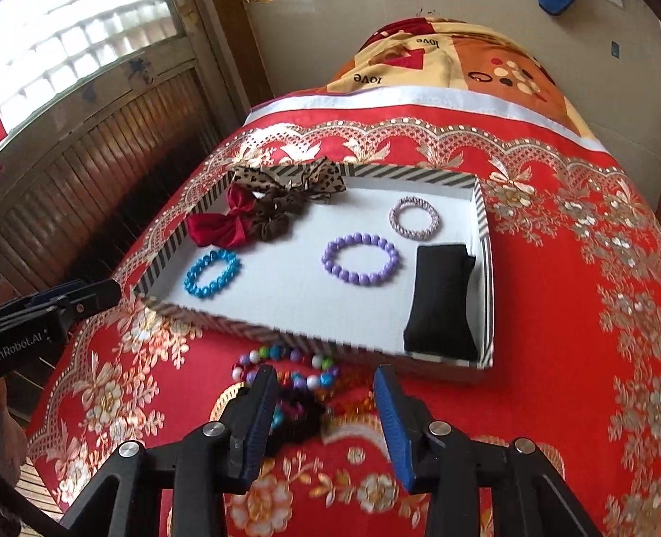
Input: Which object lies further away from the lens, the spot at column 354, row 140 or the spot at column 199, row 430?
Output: The spot at column 354, row 140
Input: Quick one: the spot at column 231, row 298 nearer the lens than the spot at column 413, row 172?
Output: Yes
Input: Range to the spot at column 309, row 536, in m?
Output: Approximately 0.129 metres
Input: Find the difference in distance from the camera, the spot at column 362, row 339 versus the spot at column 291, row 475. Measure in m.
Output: Approximately 0.060 metres
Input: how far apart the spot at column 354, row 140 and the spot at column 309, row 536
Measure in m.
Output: Approximately 0.471 metres
